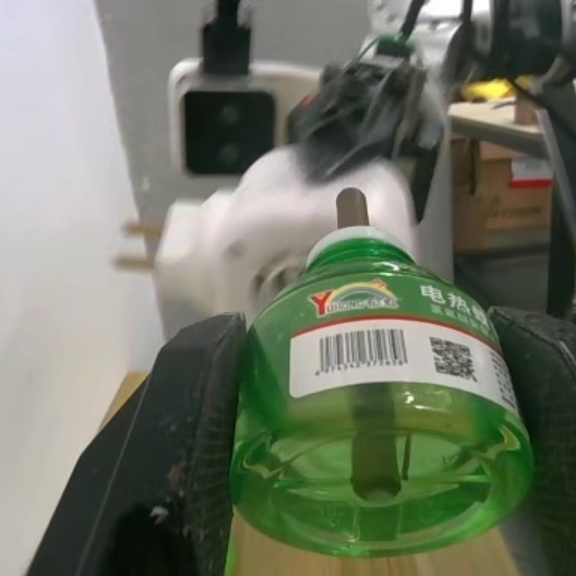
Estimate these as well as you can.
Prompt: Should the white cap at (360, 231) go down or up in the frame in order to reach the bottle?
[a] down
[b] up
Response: [a]

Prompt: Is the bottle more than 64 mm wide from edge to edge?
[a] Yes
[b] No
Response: [b]

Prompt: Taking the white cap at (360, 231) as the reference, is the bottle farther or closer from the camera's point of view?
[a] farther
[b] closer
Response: [b]

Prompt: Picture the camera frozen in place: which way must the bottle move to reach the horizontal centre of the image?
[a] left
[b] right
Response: [a]

